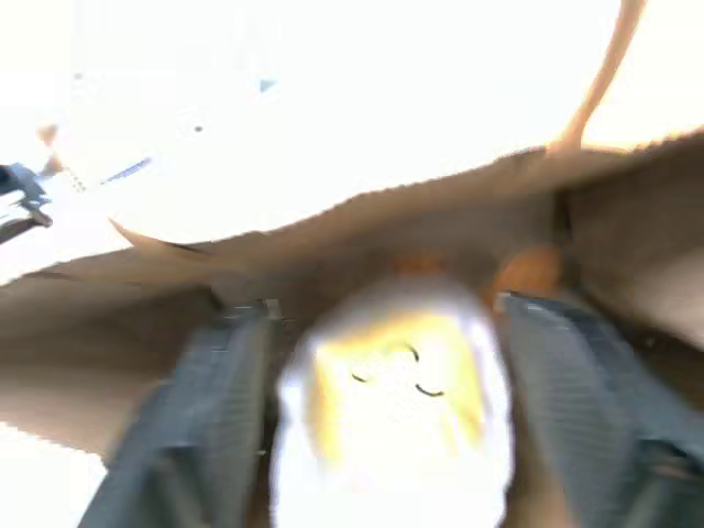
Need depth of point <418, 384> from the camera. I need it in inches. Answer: 3.7
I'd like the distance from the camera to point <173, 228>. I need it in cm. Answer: 5.8
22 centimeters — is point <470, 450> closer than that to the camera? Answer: yep
